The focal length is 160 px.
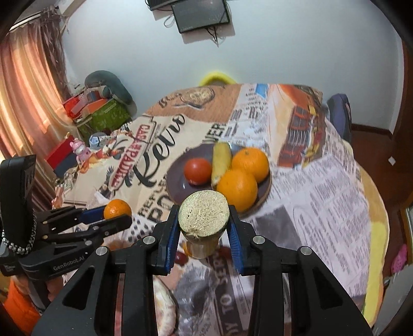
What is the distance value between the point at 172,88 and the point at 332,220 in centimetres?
148.0

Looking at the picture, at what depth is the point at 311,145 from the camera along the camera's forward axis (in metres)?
0.30

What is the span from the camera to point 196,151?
352 millimetres

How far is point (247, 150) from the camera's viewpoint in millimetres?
263

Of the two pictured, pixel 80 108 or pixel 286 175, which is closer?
pixel 286 175

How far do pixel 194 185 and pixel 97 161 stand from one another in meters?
0.31

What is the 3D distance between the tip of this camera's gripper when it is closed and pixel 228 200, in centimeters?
9.2

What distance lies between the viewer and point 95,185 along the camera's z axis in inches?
14.25

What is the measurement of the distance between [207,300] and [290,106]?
19.22 inches

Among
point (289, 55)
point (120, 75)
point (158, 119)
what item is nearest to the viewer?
point (158, 119)

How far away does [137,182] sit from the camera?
343mm

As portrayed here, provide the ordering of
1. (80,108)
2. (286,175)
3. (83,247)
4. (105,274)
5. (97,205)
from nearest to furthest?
(105,274)
(83,247)
(286,175)
(97,205)
(80,108)

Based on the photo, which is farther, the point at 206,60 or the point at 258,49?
the point at 206,60

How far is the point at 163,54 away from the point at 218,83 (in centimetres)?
54.1

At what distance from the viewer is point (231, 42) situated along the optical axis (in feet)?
2.97

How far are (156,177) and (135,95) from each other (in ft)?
4.79

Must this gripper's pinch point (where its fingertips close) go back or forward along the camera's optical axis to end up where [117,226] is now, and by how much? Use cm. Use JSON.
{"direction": "forward", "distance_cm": 1.9}

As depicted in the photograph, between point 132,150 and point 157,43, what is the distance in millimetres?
1192

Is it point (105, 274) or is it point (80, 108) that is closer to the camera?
point (105, 274)

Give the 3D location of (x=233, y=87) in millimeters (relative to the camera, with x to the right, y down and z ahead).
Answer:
(123, -327, 562)

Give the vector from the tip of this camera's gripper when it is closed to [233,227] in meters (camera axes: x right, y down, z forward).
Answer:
(0.018, -0.003, -0.038)

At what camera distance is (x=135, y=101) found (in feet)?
4.80

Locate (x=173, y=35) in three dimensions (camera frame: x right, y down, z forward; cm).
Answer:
(-22.8, -109.6, 93.4)

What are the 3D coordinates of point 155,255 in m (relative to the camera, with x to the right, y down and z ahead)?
(-0.024, 0.043, 0.071)

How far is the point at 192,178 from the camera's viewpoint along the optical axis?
0.27 meters

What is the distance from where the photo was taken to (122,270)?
6.1 cm

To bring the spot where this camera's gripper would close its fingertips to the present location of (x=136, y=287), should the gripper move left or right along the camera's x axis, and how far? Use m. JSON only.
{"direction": "left", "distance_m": 0.027}
